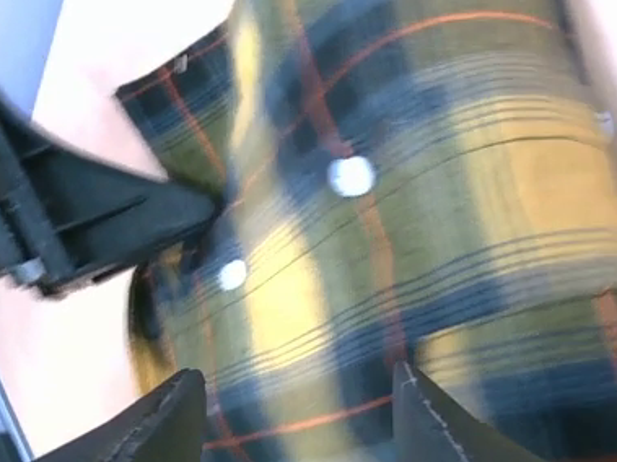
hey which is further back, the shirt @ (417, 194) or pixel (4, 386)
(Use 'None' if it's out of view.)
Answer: In this photo, of the shirt @ (417, 194) and pixel (4, 386), the more distant one is pixel (4, 386).
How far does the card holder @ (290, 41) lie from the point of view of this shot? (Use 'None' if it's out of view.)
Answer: None
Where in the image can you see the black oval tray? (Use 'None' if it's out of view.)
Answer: None
